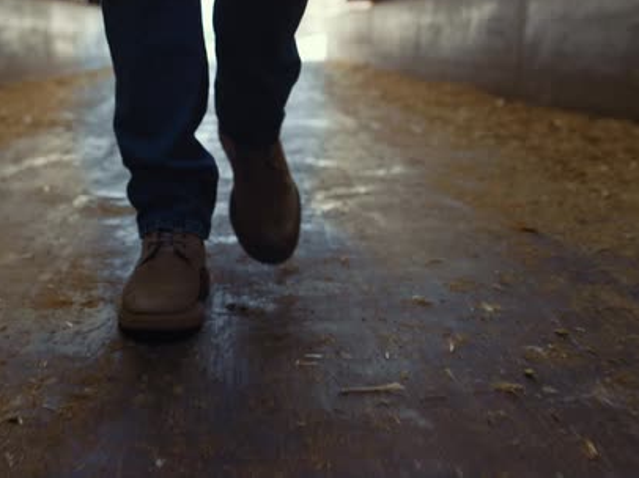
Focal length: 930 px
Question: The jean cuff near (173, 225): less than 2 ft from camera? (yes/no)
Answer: no

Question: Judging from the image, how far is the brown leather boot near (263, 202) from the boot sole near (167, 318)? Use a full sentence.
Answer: Taking depth into account, the brown leather boot near (263, 202) and the boot sole near (167, 318) are 1.0 ft apart.

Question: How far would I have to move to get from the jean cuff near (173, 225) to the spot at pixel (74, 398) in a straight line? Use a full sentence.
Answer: A string stretched from the jean cuff near (173, 225) to the spot at pixel (74, 398) would measure 1.0 ft.

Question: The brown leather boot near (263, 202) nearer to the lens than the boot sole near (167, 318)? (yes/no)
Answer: no

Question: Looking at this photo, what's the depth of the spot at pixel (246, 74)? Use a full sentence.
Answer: The camera sees the spot at pixel (246, 74) at a depth of 4.3 ft.

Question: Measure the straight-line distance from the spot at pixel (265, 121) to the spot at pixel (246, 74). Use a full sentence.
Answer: Between the spot at pixel (265, 121) and the spot at pixel (246, 74), the distance is 0.3 ft.

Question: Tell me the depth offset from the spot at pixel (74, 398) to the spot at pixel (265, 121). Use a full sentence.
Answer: The spot at pixel (265, 121) sits deeper in the scene than the spot at pixel (74, 398), by 1.0 ft.

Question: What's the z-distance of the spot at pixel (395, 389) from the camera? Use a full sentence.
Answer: The spot at pixel (395, 389) appears at a camera distance of 3.5 ft.

